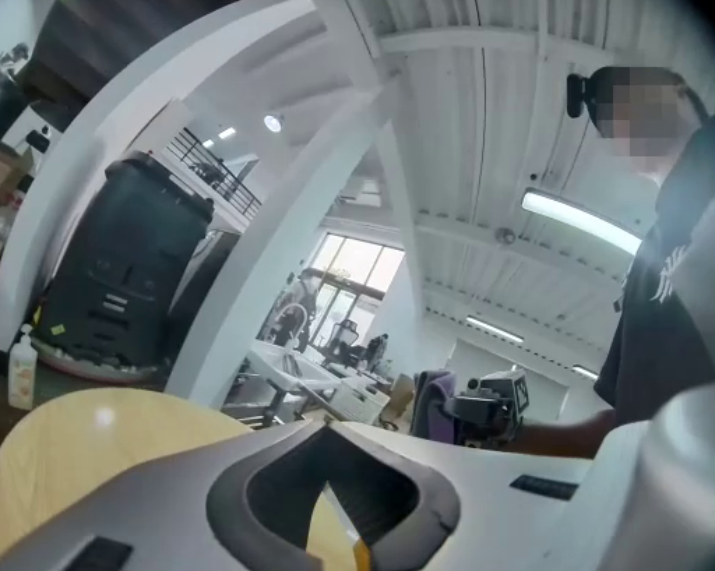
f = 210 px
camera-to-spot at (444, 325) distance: 15.1 feet
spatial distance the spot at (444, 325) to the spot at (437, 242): 8.1 feet
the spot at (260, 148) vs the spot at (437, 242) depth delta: 6.8 feet
